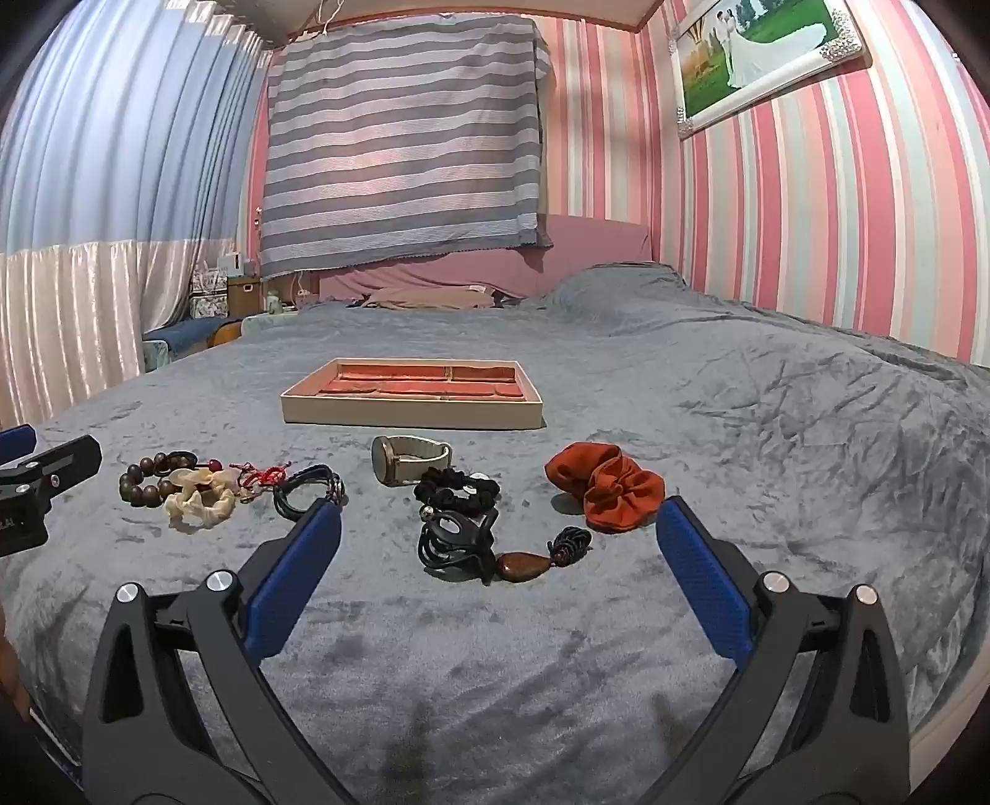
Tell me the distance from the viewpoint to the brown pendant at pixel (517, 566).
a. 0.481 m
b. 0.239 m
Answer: b. 0.239 m
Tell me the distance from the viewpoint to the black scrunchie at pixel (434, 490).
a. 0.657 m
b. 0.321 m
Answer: b. 0.321 m
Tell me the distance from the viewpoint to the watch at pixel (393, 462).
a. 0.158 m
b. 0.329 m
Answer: b. 0.329 m
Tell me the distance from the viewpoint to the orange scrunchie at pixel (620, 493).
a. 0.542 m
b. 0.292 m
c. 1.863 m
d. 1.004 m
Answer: b. 0.292 m
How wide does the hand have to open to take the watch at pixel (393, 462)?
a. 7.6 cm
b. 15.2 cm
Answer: a. 7.6 cm
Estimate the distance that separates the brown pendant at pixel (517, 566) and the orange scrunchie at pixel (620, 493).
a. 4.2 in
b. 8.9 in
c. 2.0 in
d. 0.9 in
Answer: a. 4.2 in
